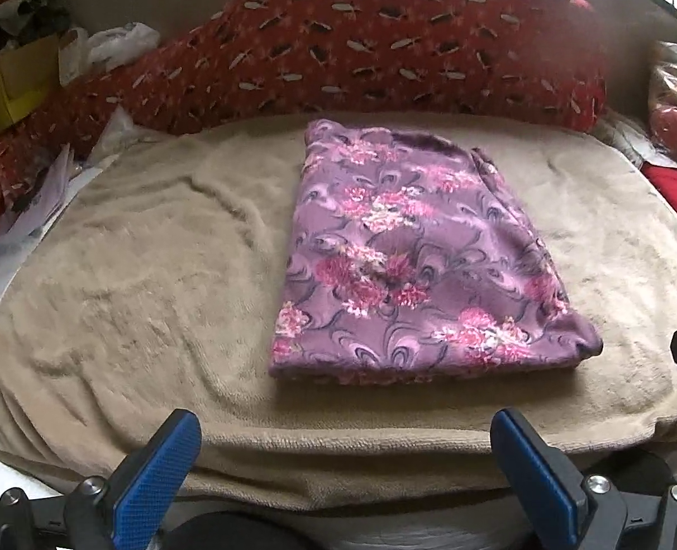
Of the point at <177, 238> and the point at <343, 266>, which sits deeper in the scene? Between the point at <177, 238> and the point at <343, 266>, the greater distance from the camera belongs to the point at <177, 238>.
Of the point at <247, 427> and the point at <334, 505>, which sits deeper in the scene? Between the point at <247, 427> and the point at <334, 505>, the greater distance from the camera belongs to the point at <247, 427>.
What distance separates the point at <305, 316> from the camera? The point at <305, 316> appears at a camera distance of 224 millimeters.
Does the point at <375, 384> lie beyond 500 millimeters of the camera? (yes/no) No
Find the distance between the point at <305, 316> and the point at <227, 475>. The distance separating the point at <305, 316> and the point at <227, 475> is roughly 117 millimeters.
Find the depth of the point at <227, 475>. Seen from the camera, the point at <227, 475> lies at a depth of 185 millimeters.
